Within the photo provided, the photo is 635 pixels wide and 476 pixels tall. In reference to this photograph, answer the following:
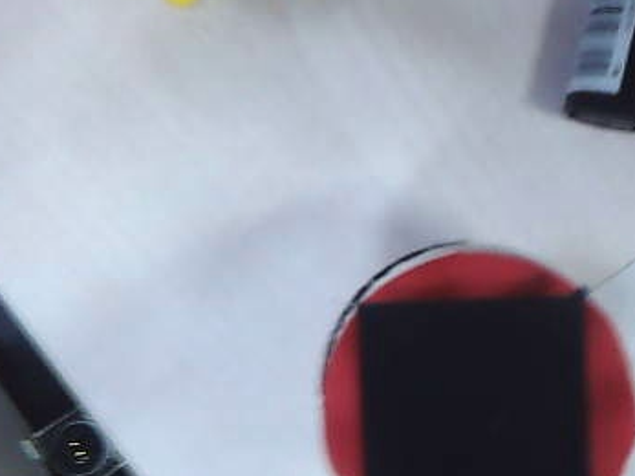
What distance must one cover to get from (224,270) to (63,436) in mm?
589

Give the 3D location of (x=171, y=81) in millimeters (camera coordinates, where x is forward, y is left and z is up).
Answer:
(186, 32, 35)

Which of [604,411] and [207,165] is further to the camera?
[207,165]

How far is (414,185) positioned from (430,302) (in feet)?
0.19

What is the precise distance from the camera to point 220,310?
186mm

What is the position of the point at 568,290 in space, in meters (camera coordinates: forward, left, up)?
(0.132, -0.040, -0.008)

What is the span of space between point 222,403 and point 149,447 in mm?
19

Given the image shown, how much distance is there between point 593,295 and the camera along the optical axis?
17.9 cm

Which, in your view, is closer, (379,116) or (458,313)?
(458,313)

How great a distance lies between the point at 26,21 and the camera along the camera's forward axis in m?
0.19

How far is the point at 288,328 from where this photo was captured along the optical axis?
0.605 feet

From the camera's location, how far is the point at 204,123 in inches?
7.31

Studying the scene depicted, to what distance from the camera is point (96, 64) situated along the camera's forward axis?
188 millimetres

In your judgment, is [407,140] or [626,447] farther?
[407,140]

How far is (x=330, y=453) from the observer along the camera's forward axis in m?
0.14

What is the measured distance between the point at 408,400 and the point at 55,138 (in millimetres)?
105

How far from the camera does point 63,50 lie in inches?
7.42

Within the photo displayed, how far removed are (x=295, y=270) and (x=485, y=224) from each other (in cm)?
4.3

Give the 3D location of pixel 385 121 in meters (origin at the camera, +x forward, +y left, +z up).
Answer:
(0.182, -0.015, 0.026)

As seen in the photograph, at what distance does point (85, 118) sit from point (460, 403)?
0.356 ft

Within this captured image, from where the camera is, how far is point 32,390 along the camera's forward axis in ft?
2.37
